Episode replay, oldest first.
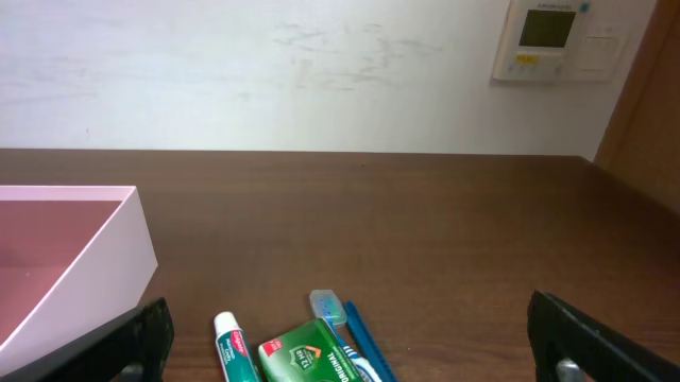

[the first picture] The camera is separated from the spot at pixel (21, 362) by 18.7 cm.
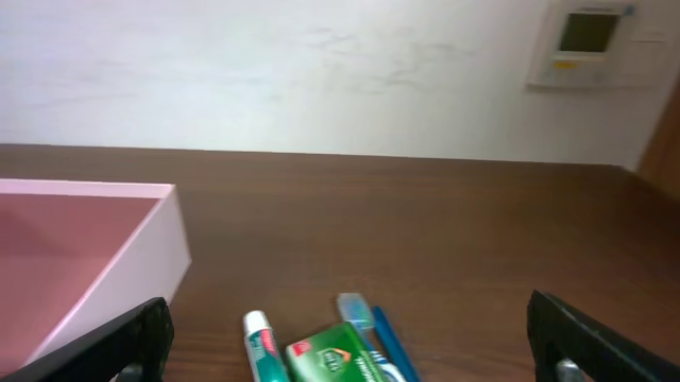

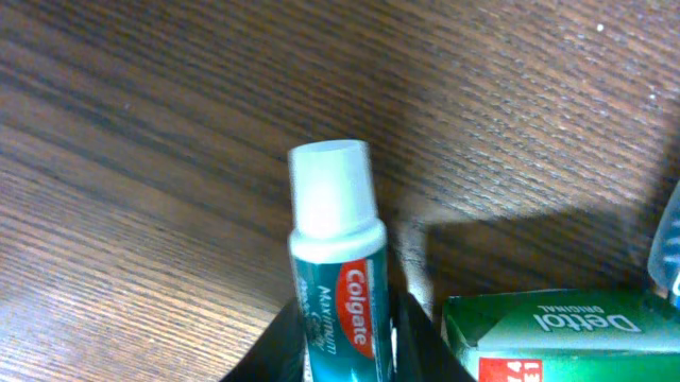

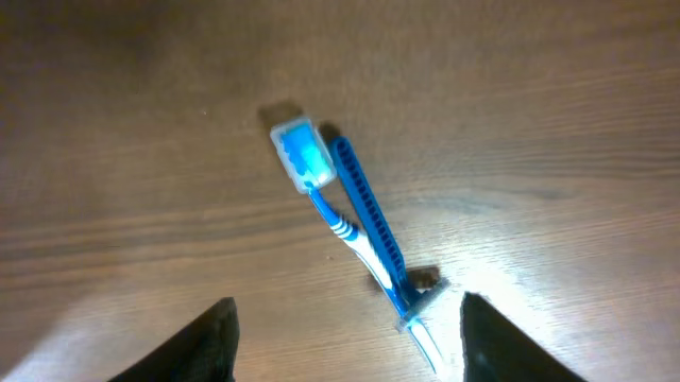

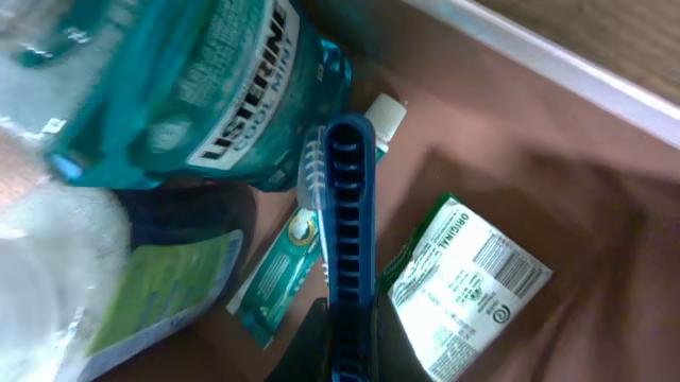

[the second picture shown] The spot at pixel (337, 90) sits 57.7 cm from the camera.
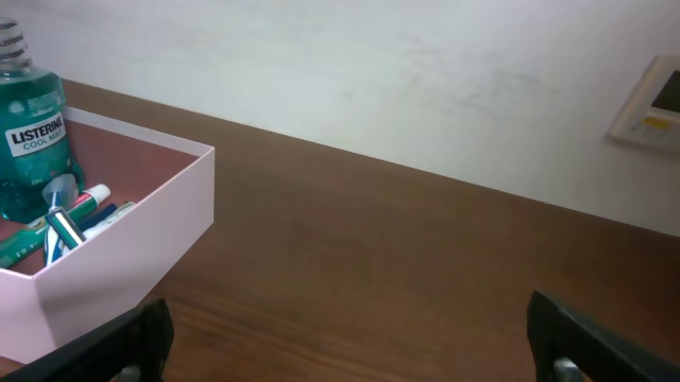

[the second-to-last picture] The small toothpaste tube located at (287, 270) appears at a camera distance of 18.2 cm.
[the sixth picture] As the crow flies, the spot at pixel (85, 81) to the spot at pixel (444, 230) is 71.2 cm.
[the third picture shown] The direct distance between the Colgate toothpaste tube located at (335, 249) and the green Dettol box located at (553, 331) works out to 5.2 cm.
